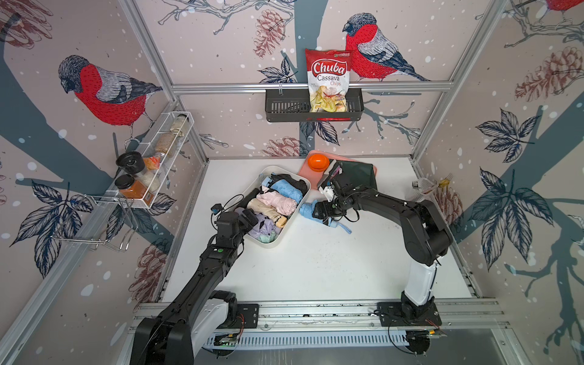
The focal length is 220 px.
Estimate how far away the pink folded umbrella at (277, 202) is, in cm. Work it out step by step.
Real span ~ 17.0 cm
Opposite edges: (259, 193), (295, 210)
Span in pixels = sqrt((295 - 259)**2 + (210 - 193)**2) = 40 px
Distance from the camera = focal length * real span / span in pixels = 220 * 17.0 / 40 = 93.5 cm
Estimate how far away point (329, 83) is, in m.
0.842
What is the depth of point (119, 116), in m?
0.718
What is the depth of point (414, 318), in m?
0.678
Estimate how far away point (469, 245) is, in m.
0.899
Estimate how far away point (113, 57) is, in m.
0.682
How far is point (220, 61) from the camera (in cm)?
88.3
